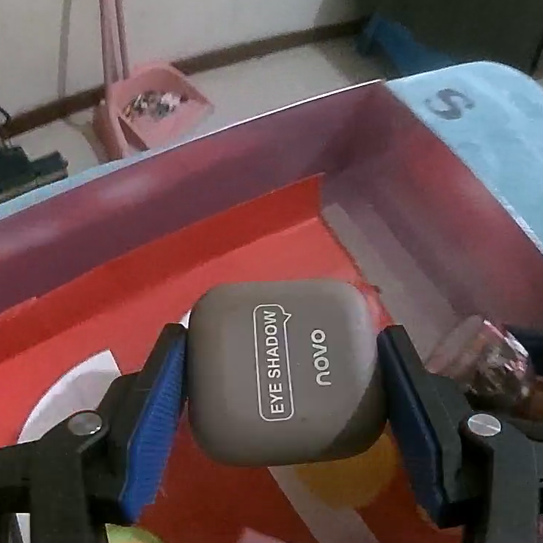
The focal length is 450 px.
required jaw opening for the grey eyeshadow case @ (283, 370)	46 millimeters
